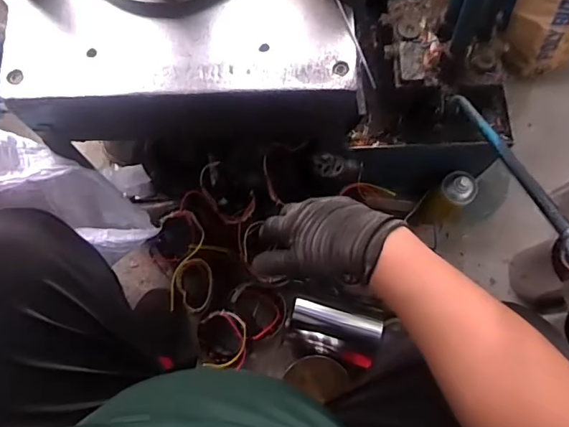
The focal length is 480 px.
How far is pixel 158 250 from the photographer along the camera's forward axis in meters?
0.974

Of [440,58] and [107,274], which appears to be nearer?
[107,274]

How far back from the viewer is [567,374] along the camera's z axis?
39.3 cm

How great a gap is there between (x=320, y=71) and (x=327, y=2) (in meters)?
0.102

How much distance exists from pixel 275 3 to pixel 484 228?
63.5 centimetres

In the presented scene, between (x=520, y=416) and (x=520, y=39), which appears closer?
(x=520, y=416)

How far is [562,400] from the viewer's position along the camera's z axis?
38.2 centimetres

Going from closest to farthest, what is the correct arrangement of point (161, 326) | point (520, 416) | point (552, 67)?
point (520, 416) → point (161, 326) → point (552, 67)

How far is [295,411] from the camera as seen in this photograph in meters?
0.471

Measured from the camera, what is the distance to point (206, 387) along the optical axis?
1.570 feet

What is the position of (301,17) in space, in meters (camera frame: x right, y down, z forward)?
(0.022, -0.258, 0.650)

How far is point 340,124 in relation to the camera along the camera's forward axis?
749mm

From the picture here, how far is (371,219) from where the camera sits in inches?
18.31

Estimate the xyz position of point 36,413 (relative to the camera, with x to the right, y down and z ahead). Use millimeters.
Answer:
(-281, 226, 536)

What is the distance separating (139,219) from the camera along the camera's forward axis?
75.7cm

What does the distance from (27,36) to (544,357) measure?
69.6cm

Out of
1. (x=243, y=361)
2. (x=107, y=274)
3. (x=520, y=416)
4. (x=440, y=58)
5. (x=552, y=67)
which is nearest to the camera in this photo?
(x=520, y=416)

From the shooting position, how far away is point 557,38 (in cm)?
103.9

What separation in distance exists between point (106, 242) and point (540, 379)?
23.10 inches

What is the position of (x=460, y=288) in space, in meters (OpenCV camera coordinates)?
(0.158, 0.067, 0.437)

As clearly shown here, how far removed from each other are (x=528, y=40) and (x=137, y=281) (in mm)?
970

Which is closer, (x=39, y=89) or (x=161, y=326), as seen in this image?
(x=39, y=89)

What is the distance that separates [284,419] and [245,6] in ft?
1.683
